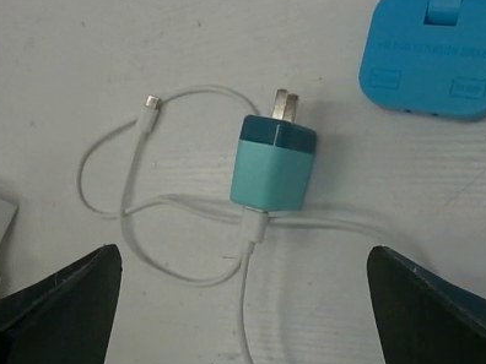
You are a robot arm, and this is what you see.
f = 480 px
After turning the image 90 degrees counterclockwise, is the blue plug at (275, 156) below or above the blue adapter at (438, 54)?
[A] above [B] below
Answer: B
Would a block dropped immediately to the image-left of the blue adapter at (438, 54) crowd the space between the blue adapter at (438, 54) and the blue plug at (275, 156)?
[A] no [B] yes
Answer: B
